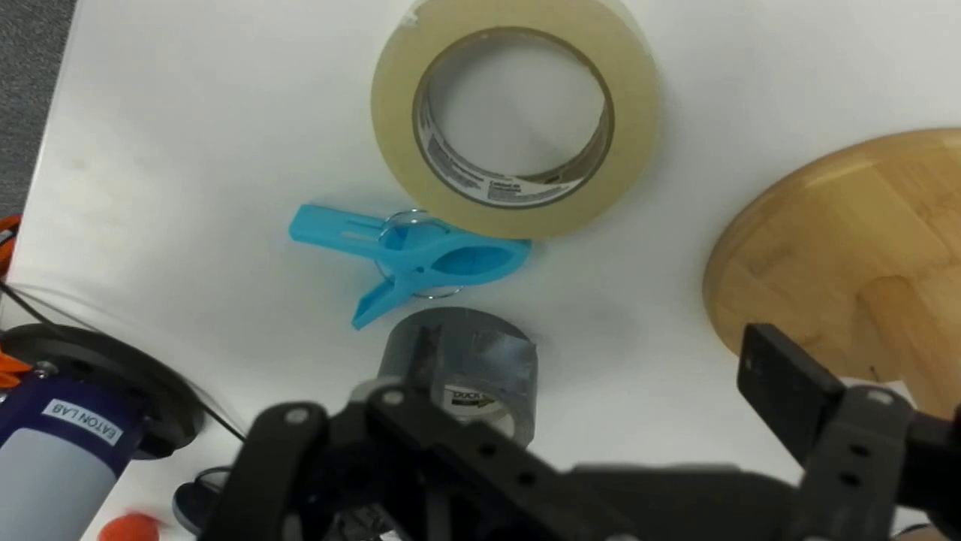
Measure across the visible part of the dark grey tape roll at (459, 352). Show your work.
Actual size ≈ 9.8 cm
Edge pixels: (392, 331), (535, 391)
Size in the image = √((535 − 392)² + (391 − 331)²) = 155 px
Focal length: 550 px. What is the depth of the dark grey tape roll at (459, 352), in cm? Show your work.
Distance from the camera = focal length × actual size / size in the image = 550 × 9.8 / 155 = 34.8 cm
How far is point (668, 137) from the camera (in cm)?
25.1
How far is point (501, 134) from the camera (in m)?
0.258
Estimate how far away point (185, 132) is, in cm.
27.2
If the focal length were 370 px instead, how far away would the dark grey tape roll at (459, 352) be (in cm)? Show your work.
Distance from the camera = focal length × actual size / size in the image = 370 × 9.8 / 155 = 23.4 cm
